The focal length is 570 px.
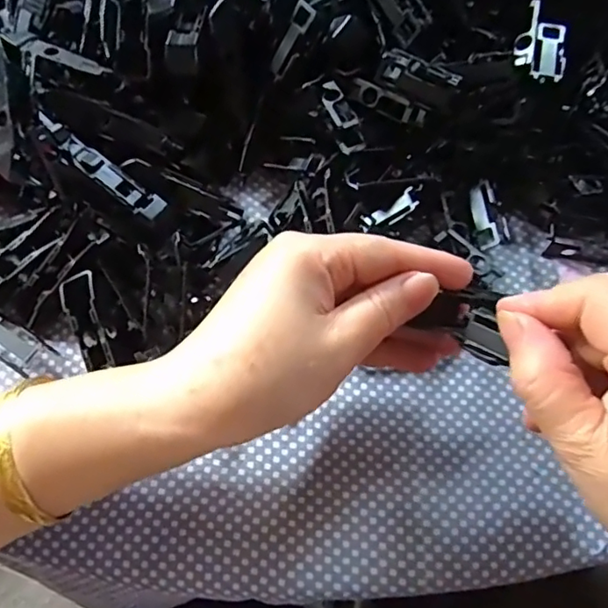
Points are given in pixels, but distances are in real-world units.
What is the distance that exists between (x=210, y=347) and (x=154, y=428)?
1.28 inches

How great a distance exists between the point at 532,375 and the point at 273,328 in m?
0.089

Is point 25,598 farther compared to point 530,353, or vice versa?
point 25,598

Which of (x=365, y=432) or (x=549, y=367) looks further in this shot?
(x=365, y=432)

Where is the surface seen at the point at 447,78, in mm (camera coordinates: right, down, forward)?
(69, -109, 275)

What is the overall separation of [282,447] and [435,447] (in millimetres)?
71

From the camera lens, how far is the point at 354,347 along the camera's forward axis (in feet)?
0.661

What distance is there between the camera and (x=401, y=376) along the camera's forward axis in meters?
0.277

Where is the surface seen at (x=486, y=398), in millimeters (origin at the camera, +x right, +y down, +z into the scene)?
(87, 45, 271)

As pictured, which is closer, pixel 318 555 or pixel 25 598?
pixel 318 555

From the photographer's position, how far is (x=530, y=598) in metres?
0.600

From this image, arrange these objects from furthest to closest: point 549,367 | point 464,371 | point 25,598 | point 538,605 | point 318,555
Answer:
1. point 25,598
2. point 538,605
3. point 464,371
4. point 318,555
5. point 549,367

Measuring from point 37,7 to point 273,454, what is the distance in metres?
0.272

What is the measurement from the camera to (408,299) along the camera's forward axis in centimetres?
21.7

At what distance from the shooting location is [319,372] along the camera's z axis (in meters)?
0.195

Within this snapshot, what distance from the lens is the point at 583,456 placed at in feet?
0.594

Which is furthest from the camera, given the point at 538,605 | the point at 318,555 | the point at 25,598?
the point at 25,598

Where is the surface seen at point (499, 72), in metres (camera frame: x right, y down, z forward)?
(0.096, -0.114, 0.281)

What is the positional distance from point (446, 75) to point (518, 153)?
0.065 metres

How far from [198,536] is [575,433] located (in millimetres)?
161

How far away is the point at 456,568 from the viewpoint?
24.2cm

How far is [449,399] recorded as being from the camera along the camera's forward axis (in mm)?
272

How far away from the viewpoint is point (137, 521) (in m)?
0.253
